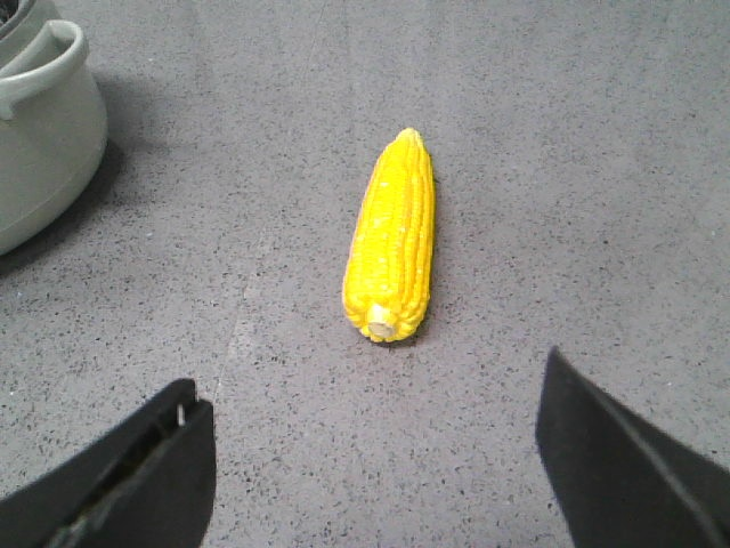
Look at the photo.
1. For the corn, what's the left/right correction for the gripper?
1.1 cm to the right
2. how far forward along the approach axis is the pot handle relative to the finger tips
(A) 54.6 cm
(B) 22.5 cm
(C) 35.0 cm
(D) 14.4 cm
B
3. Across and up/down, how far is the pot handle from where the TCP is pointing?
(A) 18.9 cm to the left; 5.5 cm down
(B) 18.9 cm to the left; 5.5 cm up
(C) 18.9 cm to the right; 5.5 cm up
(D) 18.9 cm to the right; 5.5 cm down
B
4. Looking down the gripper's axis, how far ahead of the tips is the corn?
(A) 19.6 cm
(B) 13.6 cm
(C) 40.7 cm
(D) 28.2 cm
A
